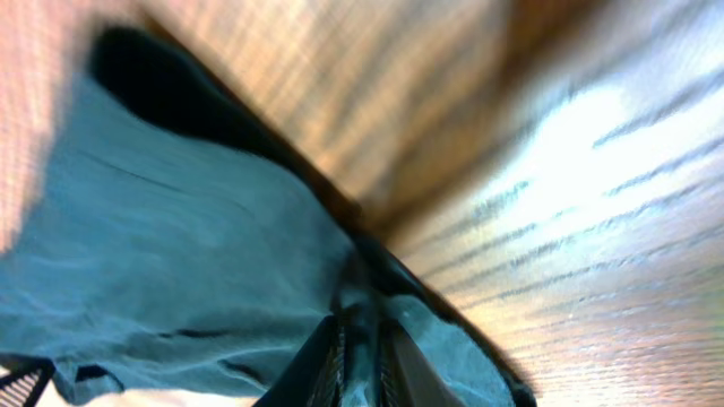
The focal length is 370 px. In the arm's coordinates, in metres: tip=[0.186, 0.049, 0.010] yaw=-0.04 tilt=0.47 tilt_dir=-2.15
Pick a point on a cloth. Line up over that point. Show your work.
Cloth: pixel (177, 260)
Spot straight below the gripper: (371, 286)
Error right in the picture: about -0.070 m
Error up in the picture: about -0.016 m (measured parallel to the ground, though from here the point appears above the landing spot)
Picture right, in the arm's axes = (cos(yaw), sin(yaw)) = (cos(-0.04), sin(-0.04)) = (0.999, -0.040)
Picture up, in the arm's axes = (-sin(yaw), cos(yaw)) = (0.040, 0.999)
Move = error right * picture right + error up * picture up = -0.070 * (0.999, -0.040) + (-0.016) * (0.040, 0.999) = (-0.071, -0.013) m
Target = tip + move = (0.186, 0.049) + (-0.071, -0.013) = (0.115, 0.036) m
Length of the move = sqrt((-0.071)^2 + (-0.013)^2) = 0.072 m
Lined up before the move (within 0.02 m)? 0.072 >= 0.02, so no
